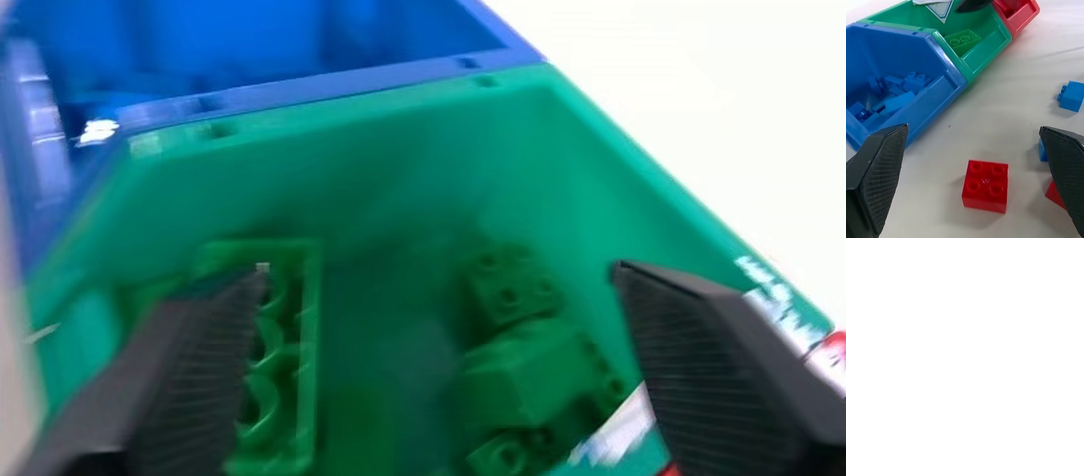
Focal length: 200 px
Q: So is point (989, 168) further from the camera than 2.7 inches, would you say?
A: Yes.
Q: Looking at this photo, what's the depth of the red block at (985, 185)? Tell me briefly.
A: It's roughly 5.5 inches from the lens.
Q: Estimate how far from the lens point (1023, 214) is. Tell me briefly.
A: Roughly 5.5 inches from the viewpoint.
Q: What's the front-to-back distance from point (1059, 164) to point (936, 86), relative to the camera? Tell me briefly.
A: Just about 4.2 inches.
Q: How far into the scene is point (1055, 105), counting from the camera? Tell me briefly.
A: Around 8.6 inches.
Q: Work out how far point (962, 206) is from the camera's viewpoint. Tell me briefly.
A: Around 6.0 inches.
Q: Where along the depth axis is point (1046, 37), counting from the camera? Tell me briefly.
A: Around 13.0 inches.
